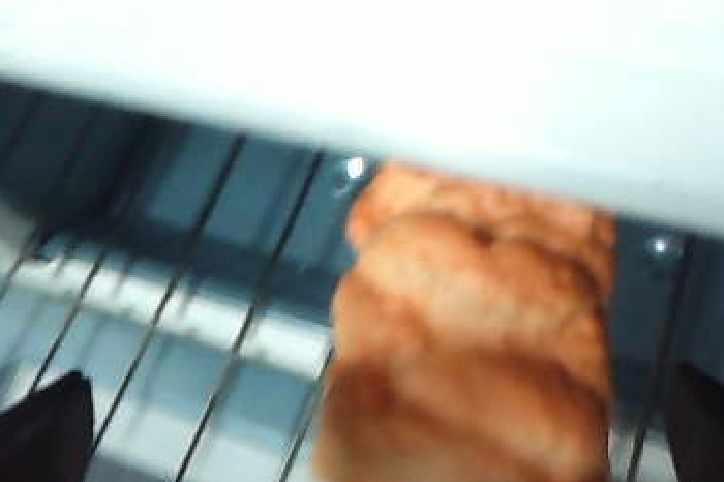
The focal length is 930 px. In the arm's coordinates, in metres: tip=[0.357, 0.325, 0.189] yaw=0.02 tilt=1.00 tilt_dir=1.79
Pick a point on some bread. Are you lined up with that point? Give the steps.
Bread: at (468, 445)
Going straight down, the gripper lands at: (441, 468)
Gap right in the image ≈ 0.005 m
Gap up in the image ≈ 0.003 m
Image right, in the arm's axes = (cos(yaw), sin(yaw)) = (cos(0.02), sin(0.02)) = (1.000, 0.020)
Image up, in the arm's axes = (-sin(yaw), cos(yaw)) = (-0.020, 1.000)
Move = gap right × image right + gap up × image up = 0.005 × (1.000, 0.020) + 0.003 × (-0.020, 1.000) = (0.005, 0.003) m
Goal = tip + move = (0.357, 0.325) + (0.005, 0.003) = (0.362, 0.328) m
Length of the move = √(0.005² + 0.003²) = 0.006 m
Lined up (within 0.02 m)? 0.006 < 0.02, so yes
